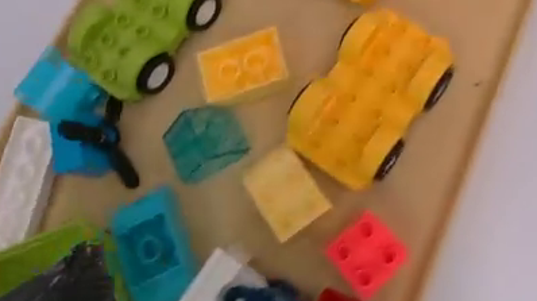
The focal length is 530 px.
Looking down the gripper's axis, the fingertips are behind the smaller yellow brick at pixel x=282, y=186 by 161 mm.
Centering the tool tip on the smaller yellow brick at pixel x=282, y=186 calls for a sideways translation of 27 mm left.
To reach the teal block at pixel x=204, y=139, the hand has to go left.
The approach depth from the fingertips to the teal block at pixel x=204, y=139 is about 179 mm.
